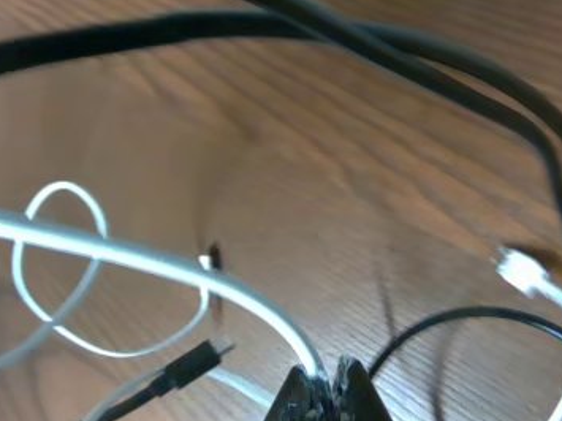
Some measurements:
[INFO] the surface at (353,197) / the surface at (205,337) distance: 12.7 centimetres
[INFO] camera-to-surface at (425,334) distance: 25.1 centimetres
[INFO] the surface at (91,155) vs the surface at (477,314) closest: the surface at (477,314)
